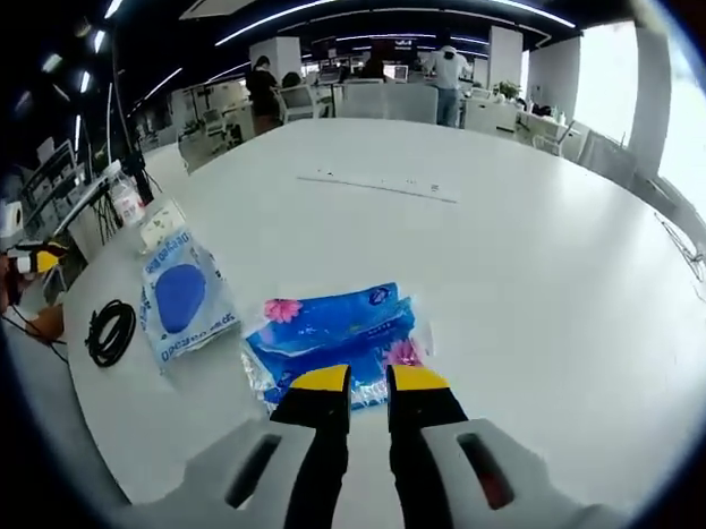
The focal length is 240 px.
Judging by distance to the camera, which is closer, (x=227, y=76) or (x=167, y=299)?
(x=167, y=299)

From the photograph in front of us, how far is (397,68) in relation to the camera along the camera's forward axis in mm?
2336

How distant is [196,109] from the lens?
3.345 meters

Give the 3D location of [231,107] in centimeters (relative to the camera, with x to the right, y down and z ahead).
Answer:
(-223.4, -282.0, 321.6)

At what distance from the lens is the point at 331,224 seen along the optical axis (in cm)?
31.4

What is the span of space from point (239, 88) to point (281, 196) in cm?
510.0

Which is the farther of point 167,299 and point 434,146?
point 434,146

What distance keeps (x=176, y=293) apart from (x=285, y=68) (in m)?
4.929

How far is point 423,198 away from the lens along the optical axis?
1.149ft

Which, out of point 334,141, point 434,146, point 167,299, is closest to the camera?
point 167,299

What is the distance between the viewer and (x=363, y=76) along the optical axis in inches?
81.65

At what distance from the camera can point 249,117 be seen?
3175mm

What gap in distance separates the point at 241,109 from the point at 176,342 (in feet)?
14.202

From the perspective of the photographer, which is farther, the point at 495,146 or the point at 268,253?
the point at 495,146

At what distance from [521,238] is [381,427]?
0.293m

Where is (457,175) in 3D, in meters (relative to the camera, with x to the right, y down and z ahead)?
(0.203, -0.175, 0.412)

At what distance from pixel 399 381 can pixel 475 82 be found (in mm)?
5843

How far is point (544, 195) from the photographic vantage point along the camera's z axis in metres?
0.360

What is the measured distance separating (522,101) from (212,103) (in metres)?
5.465

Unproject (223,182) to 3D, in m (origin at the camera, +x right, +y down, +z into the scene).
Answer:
(-0.303, -0.187, 0.475)

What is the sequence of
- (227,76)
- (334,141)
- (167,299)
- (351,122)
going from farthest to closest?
(227,76), (351,122), (334,141), (167,299)

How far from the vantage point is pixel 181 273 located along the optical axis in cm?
24.9

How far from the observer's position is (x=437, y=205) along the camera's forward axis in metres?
0.333
